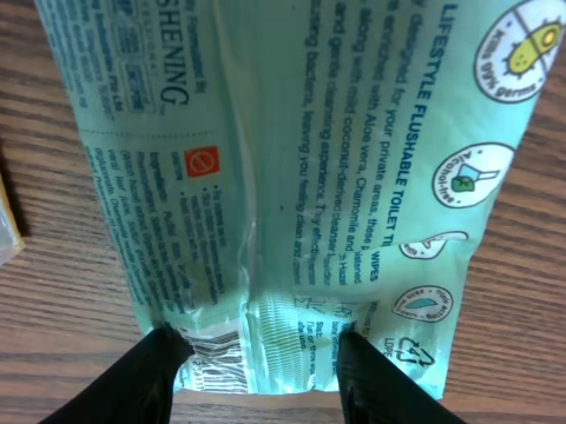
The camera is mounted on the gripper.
Would the gripper have to move left or right to meet the barcode?
Left for the barcode.

In the wrist image, what vertical offset does the barcode have from the end effector's pointing axis?
Jog 7 mm down.

Estimate how far from the lens the barcode is.
Maybe 101 mm.

